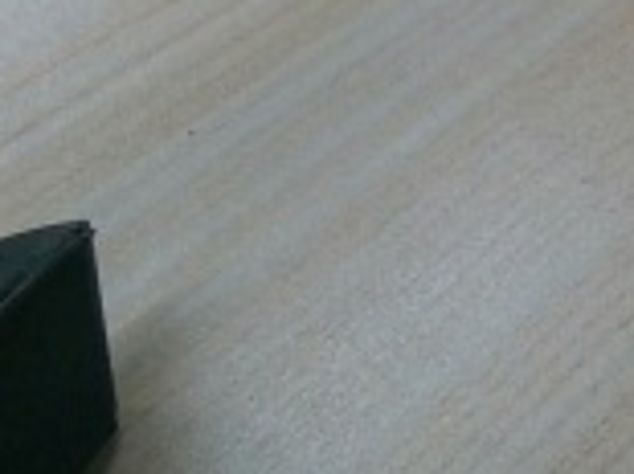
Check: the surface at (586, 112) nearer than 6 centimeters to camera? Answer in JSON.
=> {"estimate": false}
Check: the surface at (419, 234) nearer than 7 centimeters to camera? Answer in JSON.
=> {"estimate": false}
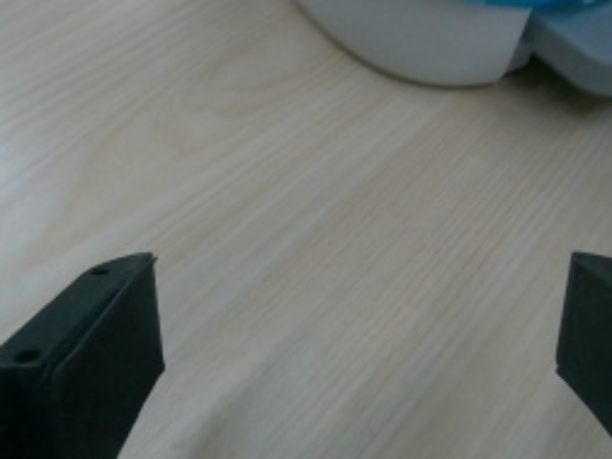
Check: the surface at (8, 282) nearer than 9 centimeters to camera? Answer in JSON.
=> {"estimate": false}
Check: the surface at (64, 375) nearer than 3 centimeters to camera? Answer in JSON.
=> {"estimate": false}
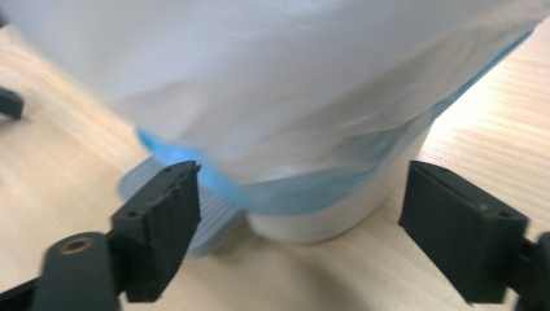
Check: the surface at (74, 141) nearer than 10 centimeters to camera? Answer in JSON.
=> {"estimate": false}
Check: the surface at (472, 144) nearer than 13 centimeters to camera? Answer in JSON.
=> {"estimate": false}
